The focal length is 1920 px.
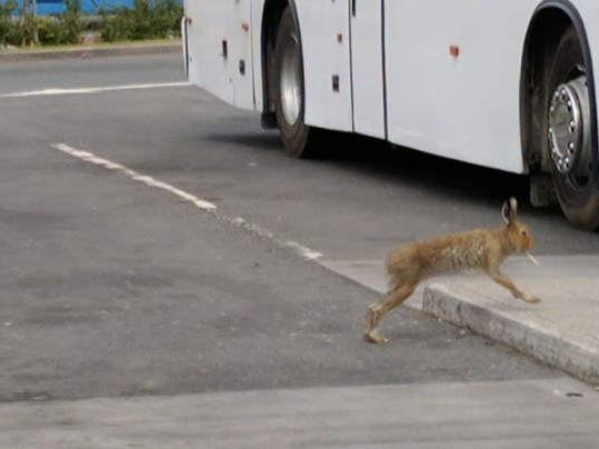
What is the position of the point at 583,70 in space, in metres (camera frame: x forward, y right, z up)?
(11.57, 1.72, 0.93)

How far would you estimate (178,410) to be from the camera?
7.25 meters

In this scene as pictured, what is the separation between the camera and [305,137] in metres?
16.5

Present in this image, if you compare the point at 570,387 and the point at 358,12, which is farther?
the point at 358,12

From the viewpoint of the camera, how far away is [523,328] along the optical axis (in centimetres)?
819

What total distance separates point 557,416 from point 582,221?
16.2 feet

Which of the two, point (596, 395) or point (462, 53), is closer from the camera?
point (596, 395)

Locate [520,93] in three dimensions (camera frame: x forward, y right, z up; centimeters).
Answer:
(1233, 142, 84)

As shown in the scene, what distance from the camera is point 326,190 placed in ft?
47.4

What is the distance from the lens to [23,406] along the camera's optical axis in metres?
7.35

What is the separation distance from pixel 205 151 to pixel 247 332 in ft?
28.7

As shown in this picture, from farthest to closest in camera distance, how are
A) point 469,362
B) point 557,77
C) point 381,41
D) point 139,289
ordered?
point 381,41 > point 557,77 > point 139,289 > point 469,362

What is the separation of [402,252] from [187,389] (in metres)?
1.33

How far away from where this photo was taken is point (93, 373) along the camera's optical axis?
7971mm

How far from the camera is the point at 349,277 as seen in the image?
34.3 ft

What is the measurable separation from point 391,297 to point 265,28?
9.21 m

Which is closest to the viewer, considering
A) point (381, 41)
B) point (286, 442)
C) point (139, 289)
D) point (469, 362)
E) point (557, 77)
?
point (286, 442)

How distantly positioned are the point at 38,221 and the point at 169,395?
5.43 meters

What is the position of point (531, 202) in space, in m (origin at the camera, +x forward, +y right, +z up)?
(12.87, 1.56, 0.15)

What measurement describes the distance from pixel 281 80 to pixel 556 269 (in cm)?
687

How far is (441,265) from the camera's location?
28.0 ft

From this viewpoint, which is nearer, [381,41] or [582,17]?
[582,17]

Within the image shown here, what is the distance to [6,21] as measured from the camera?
32.4 m
